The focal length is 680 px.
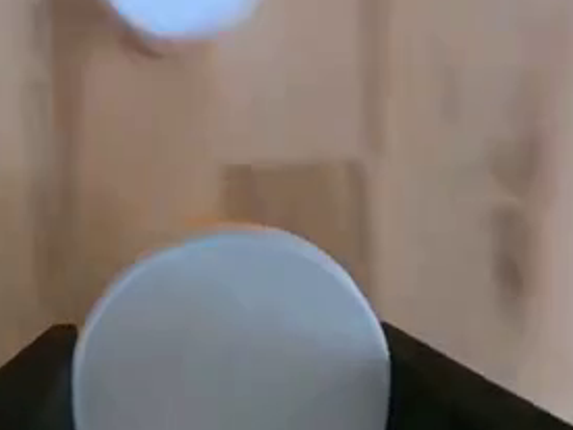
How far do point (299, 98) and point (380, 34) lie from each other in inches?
1.05

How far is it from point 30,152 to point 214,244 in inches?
3.90

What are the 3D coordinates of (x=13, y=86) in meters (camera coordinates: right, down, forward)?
(-0.070, -0.033, 0.165)

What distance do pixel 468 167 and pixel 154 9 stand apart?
0.364 ft

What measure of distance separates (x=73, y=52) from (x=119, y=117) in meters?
0.020

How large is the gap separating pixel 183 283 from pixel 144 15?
4.8 centimetres

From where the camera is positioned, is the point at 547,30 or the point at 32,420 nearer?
the point at 32,420

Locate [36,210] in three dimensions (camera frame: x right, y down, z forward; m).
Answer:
(-0.066, -0.001, 0.170)

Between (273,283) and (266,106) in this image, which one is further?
(266,106)

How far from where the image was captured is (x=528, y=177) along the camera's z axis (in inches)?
7.78

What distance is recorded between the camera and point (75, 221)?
173 millimetres

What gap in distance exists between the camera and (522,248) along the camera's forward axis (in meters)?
0.200

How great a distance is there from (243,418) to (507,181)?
0.421ft

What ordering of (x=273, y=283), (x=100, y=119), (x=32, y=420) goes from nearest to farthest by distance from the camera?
(x=32, y=420)
(x=273, y=283)
(x=100, y=119)

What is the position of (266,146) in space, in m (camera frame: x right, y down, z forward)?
(-0.006, -0.018, 0.181)

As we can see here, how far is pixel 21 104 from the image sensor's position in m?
0.166

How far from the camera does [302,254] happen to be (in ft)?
0.301

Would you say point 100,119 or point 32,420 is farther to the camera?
point 100,119

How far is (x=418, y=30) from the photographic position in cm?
18.6

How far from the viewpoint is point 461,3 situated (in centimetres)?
18.7

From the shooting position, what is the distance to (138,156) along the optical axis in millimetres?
174

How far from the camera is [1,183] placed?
0.167 metres

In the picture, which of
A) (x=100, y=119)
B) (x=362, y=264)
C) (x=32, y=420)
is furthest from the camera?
(x=362, y=264)
